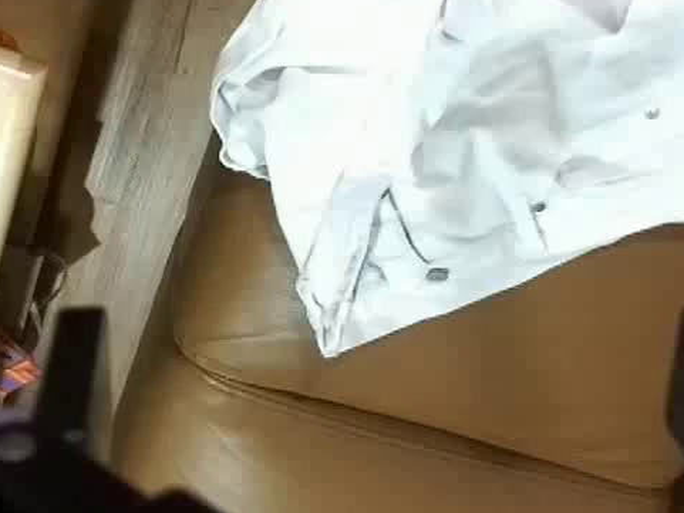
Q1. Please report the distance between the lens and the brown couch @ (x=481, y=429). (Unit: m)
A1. 0.948 m

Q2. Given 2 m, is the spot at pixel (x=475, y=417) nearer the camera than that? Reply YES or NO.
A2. YES

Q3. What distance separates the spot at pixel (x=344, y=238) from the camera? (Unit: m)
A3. 0.758 m

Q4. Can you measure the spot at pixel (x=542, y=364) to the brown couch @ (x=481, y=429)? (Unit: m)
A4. 0.085 m

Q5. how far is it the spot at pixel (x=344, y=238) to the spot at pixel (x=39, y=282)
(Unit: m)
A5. 0.571 m

